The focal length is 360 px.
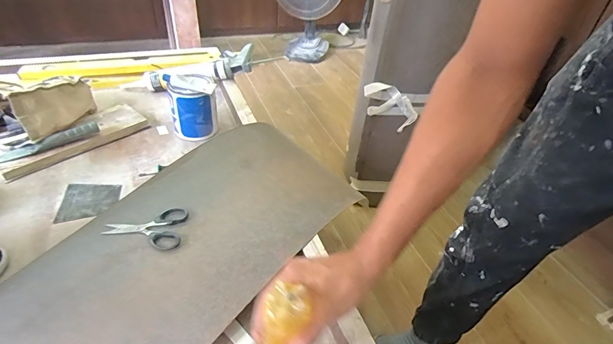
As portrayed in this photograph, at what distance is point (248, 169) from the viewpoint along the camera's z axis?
0.67 metres

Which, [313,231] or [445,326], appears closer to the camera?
[313,231]

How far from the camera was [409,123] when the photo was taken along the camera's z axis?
97.8 centimetres

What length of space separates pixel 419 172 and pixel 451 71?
0.10 meters

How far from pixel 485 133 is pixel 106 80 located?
2.970 ft

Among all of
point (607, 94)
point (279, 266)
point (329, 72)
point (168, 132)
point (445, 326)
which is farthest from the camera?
point (329, 72)

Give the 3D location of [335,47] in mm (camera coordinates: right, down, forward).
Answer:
(179, -758, 2174)

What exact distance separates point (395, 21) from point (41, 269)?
83.0 centimetres

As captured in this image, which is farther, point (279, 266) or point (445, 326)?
point (445, 326)

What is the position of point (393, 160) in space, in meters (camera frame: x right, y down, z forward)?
(0.252, -0.033, 1.044)

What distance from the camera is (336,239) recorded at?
41.49 inches

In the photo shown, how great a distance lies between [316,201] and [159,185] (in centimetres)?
27.2

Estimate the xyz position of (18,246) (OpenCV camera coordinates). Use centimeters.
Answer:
(-43.9, 11.3, 54.6)

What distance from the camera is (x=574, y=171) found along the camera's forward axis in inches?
17.73

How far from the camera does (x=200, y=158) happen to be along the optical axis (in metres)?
0.67

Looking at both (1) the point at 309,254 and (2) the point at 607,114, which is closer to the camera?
(2) the point at 607,114

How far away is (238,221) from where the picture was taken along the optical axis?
1.908 ft

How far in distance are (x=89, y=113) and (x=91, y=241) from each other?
37.5 cm

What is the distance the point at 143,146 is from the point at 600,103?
770mm

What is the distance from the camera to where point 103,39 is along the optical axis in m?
1.64

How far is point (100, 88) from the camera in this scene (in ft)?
2.96

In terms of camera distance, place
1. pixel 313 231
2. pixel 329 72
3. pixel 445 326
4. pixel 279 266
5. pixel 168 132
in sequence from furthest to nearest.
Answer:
pixel 329 72, pixel 168 132, pixel 445 326, pixel 313 231, pixel 279 266

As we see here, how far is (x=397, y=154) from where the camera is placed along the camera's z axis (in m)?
1.03
